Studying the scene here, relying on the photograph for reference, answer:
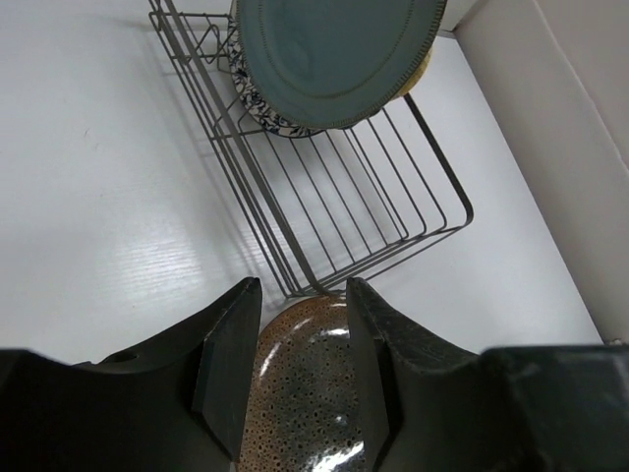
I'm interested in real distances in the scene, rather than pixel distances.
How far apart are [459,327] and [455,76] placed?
0.518 metres

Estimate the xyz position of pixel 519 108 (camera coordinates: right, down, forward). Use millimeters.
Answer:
(420, -276, 791)

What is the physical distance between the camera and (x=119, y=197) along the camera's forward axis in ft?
1.203

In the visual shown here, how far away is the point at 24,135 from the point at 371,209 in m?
0.389

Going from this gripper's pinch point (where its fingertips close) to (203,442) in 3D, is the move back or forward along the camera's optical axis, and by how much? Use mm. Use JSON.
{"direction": "back", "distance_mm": 72}

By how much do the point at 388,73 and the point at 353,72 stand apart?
0.123ft

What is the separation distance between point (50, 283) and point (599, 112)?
85.8 cm

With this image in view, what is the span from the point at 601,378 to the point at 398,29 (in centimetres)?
34.6

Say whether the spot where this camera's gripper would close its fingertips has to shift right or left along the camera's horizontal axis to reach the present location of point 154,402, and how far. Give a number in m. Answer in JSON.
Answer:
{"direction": "left", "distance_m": 0.017}

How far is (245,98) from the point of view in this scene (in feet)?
1.537

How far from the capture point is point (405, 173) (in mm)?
585

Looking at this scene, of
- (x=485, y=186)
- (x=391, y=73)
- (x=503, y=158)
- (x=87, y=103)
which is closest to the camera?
(x=391, y=73)

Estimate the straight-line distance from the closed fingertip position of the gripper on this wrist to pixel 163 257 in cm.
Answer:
26.1

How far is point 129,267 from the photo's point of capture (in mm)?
350

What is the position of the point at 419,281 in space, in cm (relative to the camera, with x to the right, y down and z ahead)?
(13.9, 5.5, 52.3)

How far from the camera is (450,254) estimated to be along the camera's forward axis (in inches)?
22.62

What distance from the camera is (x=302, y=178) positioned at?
0.484m

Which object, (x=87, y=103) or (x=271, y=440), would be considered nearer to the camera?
(x=271, y=440)

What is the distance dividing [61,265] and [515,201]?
71.7 centimetres

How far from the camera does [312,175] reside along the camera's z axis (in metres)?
0.494

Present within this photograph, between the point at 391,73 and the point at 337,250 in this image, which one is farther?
the point at 337,250

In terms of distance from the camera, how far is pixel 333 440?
1.255ft

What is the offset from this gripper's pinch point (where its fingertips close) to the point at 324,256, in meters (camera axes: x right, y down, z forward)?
(0.015, 0.001, 0.312)

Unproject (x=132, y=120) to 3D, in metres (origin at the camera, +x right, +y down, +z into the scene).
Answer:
(-0.194, -0.127, 0.400)

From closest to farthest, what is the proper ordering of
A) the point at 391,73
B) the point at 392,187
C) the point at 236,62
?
the point at 391,73 < the point at 236,62 < the point at 392,187

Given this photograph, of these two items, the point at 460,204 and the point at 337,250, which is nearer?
the point at 337,250

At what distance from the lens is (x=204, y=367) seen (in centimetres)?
7.7
